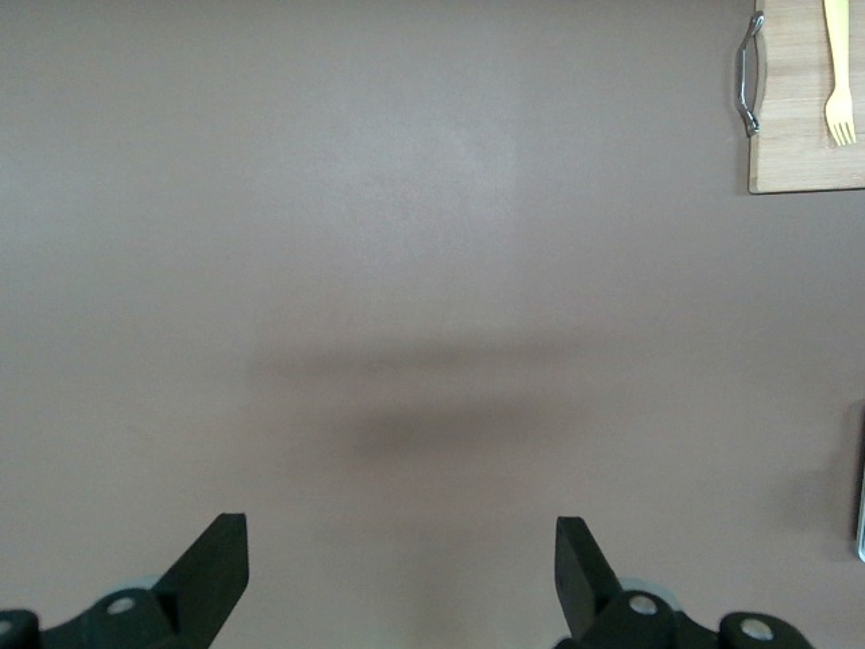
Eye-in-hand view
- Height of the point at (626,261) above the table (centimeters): 0.0
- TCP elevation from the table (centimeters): 43.0
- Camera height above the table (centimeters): 58.2
